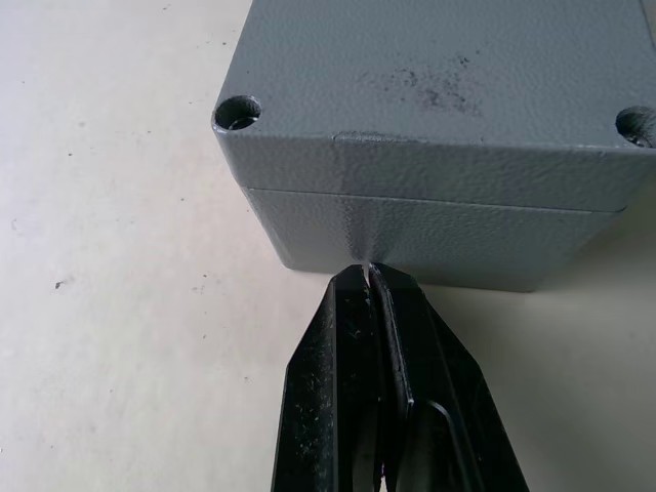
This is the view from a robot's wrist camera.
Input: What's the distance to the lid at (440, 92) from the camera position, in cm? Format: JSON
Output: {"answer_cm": 6.5}
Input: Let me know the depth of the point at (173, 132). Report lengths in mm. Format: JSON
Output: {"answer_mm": 143}
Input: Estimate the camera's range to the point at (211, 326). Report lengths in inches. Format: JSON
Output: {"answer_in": 4.3}
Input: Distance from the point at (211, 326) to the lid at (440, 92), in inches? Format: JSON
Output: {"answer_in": 3.2}
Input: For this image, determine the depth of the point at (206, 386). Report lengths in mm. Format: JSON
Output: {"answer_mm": 103}
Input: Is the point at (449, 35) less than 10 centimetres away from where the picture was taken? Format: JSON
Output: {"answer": true}
